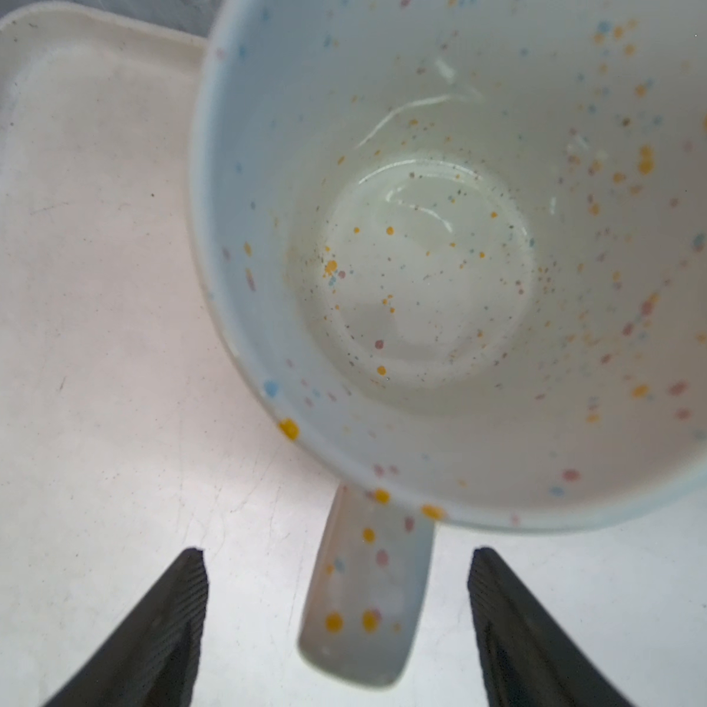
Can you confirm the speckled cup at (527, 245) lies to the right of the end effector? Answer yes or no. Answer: yes
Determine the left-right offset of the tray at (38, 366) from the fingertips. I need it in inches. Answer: Roughly 4.6 inches to the left.
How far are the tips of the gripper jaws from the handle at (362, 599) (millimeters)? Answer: About 35 millimeters from the handle at (362, 599).
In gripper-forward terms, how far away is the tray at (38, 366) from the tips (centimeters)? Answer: 7.2 centimeters along the approach axis.
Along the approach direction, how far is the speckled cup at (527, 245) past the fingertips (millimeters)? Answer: It's 76 millimeters.
